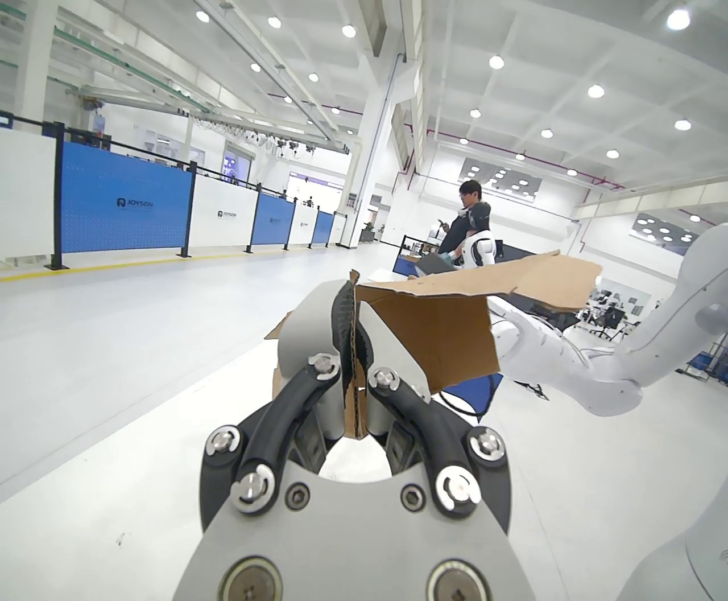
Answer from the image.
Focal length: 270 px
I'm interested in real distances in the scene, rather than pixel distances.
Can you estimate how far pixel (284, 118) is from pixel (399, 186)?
3.23 m
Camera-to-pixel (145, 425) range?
0.40 m
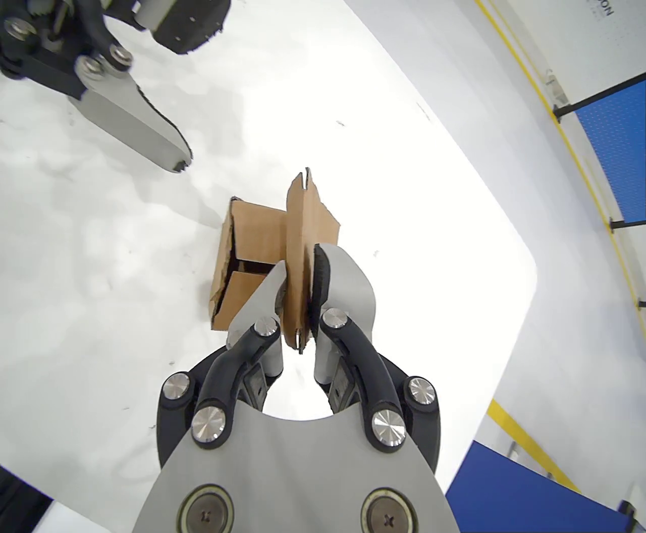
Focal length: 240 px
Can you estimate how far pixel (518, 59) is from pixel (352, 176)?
2.70 m
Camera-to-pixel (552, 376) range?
1.59 m
